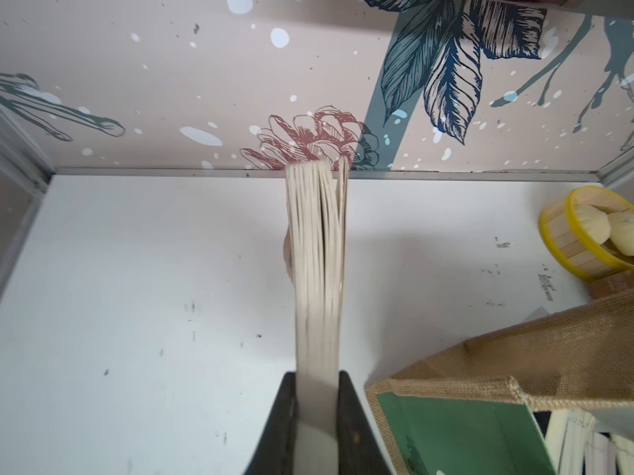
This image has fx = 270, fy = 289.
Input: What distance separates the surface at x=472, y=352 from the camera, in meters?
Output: 0.375 m
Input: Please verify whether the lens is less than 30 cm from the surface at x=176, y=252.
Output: no
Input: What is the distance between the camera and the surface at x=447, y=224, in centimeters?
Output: 50.3 cm
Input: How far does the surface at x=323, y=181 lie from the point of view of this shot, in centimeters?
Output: 9.2 cm
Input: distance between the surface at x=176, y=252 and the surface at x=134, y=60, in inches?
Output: 9.6 in
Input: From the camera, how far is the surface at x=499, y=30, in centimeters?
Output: 37.2 cm
